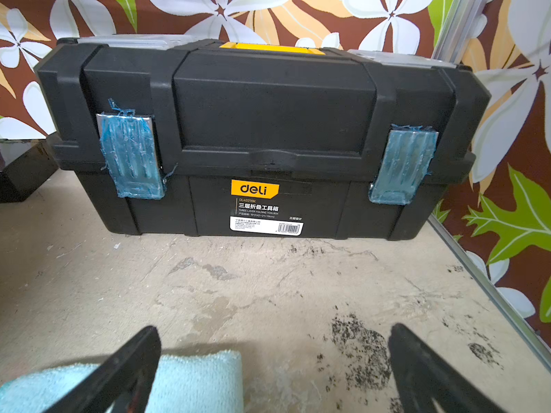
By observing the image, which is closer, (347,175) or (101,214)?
(347,175)

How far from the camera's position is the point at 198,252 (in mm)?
270

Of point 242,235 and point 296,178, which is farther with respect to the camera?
point 242,235

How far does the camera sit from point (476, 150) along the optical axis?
1.174 ft

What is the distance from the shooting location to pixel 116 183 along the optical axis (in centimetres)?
21.7

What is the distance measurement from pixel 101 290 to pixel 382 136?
0.986ft

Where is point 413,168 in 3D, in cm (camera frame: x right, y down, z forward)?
(13.3, -3.4, 22.6)

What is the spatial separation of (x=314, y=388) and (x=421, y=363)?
0.13 meters

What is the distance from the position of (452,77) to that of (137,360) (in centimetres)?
28.7

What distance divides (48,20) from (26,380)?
0.49 meters

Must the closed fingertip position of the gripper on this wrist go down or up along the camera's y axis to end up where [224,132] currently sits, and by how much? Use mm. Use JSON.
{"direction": "up", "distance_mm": 113}

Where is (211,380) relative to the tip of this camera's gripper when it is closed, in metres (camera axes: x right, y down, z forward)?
(-0.042, 0.059, 0.060)

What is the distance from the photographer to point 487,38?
0.35 meters

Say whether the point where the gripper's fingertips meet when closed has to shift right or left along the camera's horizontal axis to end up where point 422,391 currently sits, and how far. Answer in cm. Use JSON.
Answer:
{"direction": "right", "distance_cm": 5.0}

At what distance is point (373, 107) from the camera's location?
0.659 ft

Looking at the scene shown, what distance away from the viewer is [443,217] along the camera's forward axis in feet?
1.39

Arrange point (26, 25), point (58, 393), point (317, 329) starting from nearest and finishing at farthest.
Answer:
point (58, 393) → point (317, 329) → point (26, 25)

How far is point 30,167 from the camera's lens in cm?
32.9

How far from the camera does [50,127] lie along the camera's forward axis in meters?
0.46

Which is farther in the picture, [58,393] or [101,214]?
[101,214]

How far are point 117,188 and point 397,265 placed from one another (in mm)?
313

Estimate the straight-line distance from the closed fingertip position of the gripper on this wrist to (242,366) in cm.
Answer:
11.6

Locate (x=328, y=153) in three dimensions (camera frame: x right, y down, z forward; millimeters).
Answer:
(51, -48, 223)

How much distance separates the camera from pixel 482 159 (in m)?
0.35

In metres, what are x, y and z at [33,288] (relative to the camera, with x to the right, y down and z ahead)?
(-0.235, 0.074, 0.220)

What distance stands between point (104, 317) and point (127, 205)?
104 millimetres

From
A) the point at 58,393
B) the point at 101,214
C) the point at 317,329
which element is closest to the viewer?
the point at 58,393
